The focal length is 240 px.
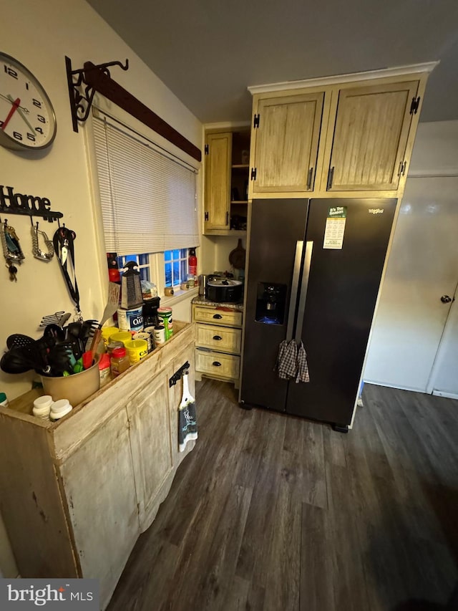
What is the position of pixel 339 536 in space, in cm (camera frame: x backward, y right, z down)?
(-127, 59, 123)

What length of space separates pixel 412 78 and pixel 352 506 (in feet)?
8.50

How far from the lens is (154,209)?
5.66 feet

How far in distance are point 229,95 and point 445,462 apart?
10.3 feet

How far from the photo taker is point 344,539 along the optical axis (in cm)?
126

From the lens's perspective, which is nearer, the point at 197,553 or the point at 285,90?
the point at 197,553

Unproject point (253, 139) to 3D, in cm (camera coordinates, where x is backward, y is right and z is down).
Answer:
(-178, 18, -124)

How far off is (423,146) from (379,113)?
967 millimetres

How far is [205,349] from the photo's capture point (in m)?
2.48

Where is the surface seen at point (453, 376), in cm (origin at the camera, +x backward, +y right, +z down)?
(-244, 229, 72)

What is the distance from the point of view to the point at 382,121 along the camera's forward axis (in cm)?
153

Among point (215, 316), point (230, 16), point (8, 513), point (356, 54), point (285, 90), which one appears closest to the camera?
point (8, 513)

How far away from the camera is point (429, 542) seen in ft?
4.12

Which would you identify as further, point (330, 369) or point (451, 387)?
point (451, 387)

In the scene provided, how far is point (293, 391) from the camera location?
201cm

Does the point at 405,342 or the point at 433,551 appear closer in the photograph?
the point at 433,551

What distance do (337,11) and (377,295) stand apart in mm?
1502

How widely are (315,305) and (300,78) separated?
1.52 metres

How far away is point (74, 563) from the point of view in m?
0.81

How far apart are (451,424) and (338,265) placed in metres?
1.83

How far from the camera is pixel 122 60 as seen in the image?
4.29 feet

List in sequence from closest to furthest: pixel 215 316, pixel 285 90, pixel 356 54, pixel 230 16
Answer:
pixel 230 16 → pixel 356 54 → pixel 285 90 → pixel 215 316

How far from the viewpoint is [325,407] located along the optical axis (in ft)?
6.43
